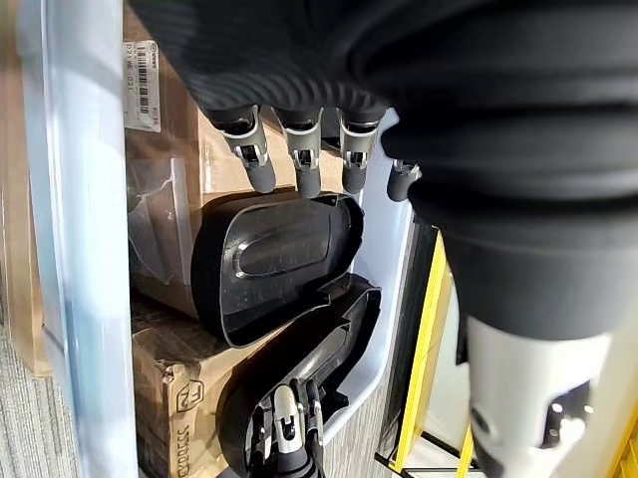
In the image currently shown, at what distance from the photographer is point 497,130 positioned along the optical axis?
0.046m

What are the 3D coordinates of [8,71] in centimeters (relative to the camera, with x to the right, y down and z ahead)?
(-31.1, -18.3, 30.0)

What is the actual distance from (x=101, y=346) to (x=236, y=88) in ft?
0.454

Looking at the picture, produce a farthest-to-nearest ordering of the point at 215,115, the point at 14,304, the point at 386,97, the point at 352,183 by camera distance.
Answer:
the point at 14,304
the point at 352,183
the point at 215,115
the point at 386,97

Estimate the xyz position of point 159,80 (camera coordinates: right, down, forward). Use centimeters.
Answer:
(-13.2, -14.2, 25.0)

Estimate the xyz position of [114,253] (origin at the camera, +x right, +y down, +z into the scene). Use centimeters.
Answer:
(-9.8, -0.2, 14.5)

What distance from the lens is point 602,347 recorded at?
0.187 ft

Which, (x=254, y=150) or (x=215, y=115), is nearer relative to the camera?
(x=215, y=115)

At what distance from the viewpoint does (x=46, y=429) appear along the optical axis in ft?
1.531

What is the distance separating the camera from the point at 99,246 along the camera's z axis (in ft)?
0.460

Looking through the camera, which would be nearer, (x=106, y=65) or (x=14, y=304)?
(x=106, y=65)

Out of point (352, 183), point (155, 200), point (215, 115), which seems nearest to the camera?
point (215, 115)

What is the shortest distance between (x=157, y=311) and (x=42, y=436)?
383 millimetres

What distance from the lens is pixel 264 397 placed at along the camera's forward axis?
0.276 m

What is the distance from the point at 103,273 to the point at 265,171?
89 millimetres

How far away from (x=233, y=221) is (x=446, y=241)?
0.216 meters

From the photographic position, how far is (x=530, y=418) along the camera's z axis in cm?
6.4

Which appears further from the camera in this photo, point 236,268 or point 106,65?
point 236,268

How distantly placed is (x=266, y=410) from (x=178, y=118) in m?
0.257

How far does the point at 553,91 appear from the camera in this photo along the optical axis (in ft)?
0.135

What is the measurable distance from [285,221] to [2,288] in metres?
0.371

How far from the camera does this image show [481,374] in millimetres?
69

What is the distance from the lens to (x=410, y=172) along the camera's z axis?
15.5 cm
